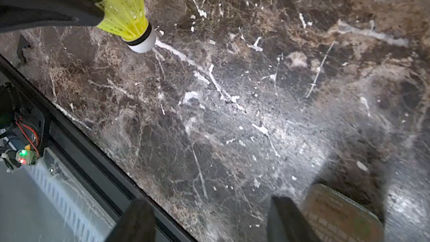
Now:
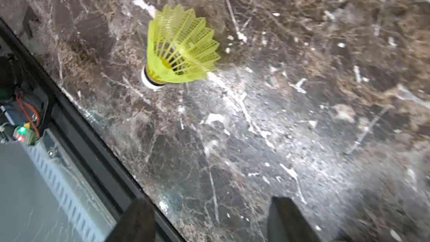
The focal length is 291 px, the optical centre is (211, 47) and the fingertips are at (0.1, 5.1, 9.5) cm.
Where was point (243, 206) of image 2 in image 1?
[226, 175]
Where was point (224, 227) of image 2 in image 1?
[212, 201]
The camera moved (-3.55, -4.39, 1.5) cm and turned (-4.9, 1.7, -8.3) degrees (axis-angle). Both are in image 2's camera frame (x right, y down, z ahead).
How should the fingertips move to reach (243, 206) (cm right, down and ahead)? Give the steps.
In image 1: (226, 175)
Lens distortion: small
Without the rotation = (226, 175) rotated by (4.9, -1.7, 8.3) degrees = (201, 147)
Parallax in y = 147 - 206 = -59 px
Pixels from centre = 147 - 47 = 100 px
Depth = (focal length * move down - pixels from centre * move ahead) / parallax = (291 * (-4.39) - 100 * 1.5) / (-59) = (-1277.49 - 150) / (-59) = -1427.49 / (-59) = 24.2 cm
Right of the camera: about 2.7 cm
Down from the camera: about 12.3 cm
Offset = (right, down, depth) - fingertips = (2.7, 12.3, 24.2) - (0.1, 5.1, 9.5) = (2.6, 7.2, 14.7) cm
Would the fingertips close on that exact spot? no
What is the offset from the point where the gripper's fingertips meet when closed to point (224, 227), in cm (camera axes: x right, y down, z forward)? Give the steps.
In image 1: (212, 201)
Lens distortion: small
Without the rotation = (212, 201) rotated by (4.9, -1.7, 8.3) degrees = (184, 169)
Parallax in y = 169 - 227 = -58 px
Pixels from centre = 169 - 47 = 122 px
Depth = (focal length * move down - pixels from centre * move ahead) / parallax = (291 * (-4.39) - 122 * 1.5) / (-58) = (-1277.49 - 183) / (-58) = -1460.49 / (-58) = 25.2 cm
Right of the camera: about 1.1 cm
Down from the camera: about 14.5 cm
Offset = (right, down, depth) - fingertips = (1.1, 14.5, 25.2) - (0.1, 5.1, 9.5) = (1.0, 9.4, 15.7) cm
Would the fingertips close on that exact spot? no
